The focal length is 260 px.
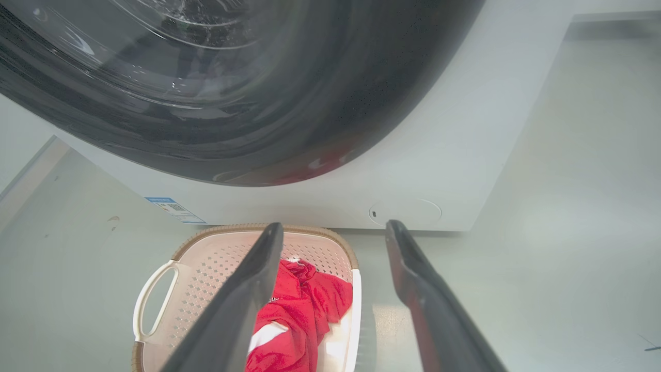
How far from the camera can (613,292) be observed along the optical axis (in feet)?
0.97

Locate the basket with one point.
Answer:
(216, 263)
